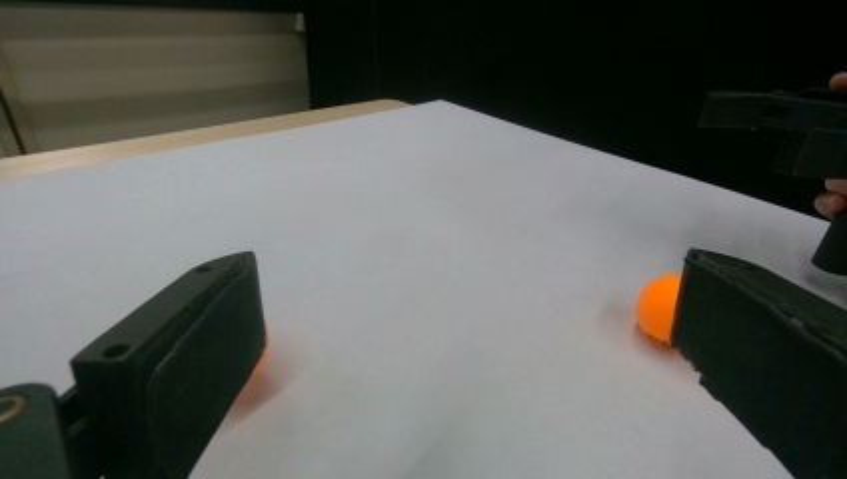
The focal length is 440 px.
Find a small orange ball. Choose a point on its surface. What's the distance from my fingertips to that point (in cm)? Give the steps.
Where the fingertips would meet: pixel (460, 268), depth ≈ 11.4 cm
Small orange ball: pixel (658, 298), depth ≈ 22.4 cm
Forward = object depth - fingertip depth = 22.4 - 11.4 = 11.0 cm
Right of the fingertips ≈ 11.2 cm
Down from the fingertips ≈ 2.3 cm
Total distance = √(forward² + right² + down²) = √(11.0² + 11.2² + 2.3²) = 15.9 cm
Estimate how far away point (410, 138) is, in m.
0.48
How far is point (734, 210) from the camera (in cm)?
42.1
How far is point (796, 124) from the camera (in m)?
0.27
